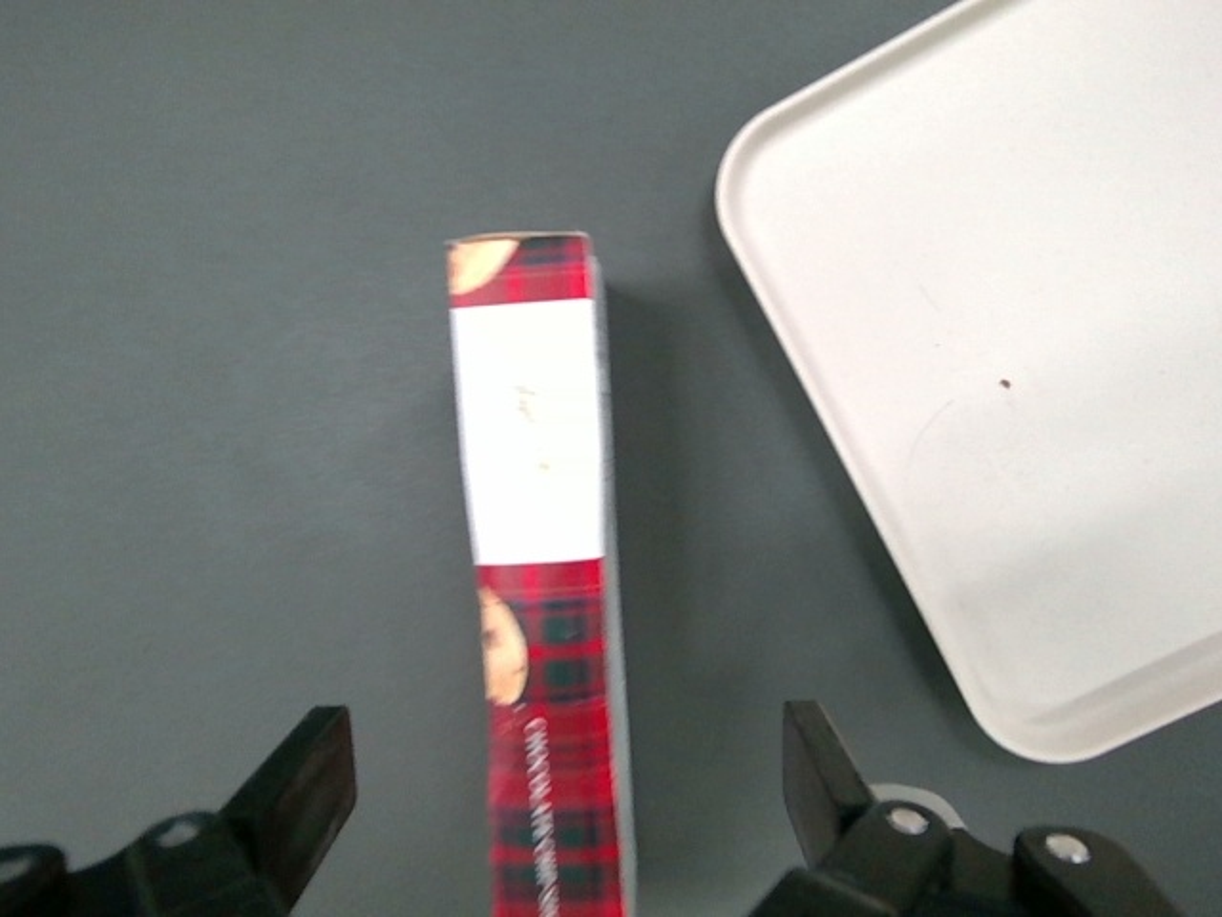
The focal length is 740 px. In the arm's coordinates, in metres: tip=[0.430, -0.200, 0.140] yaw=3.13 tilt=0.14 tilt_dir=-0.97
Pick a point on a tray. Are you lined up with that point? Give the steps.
Tray: at (974, 224)
Going straight down, the gripper lands at: (585, 647)
Gap right in the picture ≈ 0.137 m
Gap up in the picture ≈ 0.136 m
Picture right, in the arm's axes = (cos(yaw), sin(yaw)) = (cos(3.13), sin(3.13)) = (-1.000, 0.012)
Picture up, in the arm's axes = (-sin(yaw), cos(yaw)) = (-0.012, -1.000)
Move = gap right * picture right + gap up * picture up = 0.137 * (-1.000, 0.012) + 0.136 * (-0.012, -1.000) = (-0.139, -0.134) m
Goal = tip + move = (0.430, -0.200) + (-0.139, -0.134) = (0.291, -0.334) m
Length of the move = sqrt((-0.139)^2 + (-0.134)^2) = 0.193 m
Lined up (within 0.02 m)? 0.193 >= 0.02, so no
